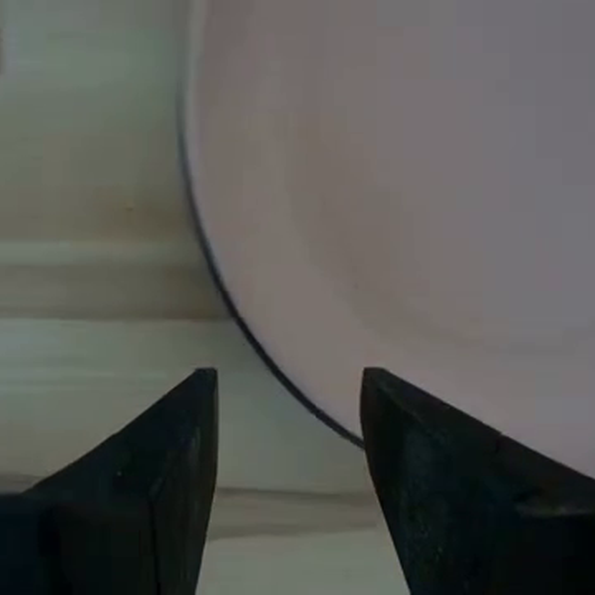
Tell me how far into the scene the plate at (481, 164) sits, measured from the camera. A rough figure will do.
Answer: 16 cm
Tell me whether the plate is above or below the gripper axis in the wrist view, and how far. A rough figure will do.
Answer: Up by 4 cm
distance left right from fingers to the plate? A rough figure will do.
Answer: Right by 6 cm
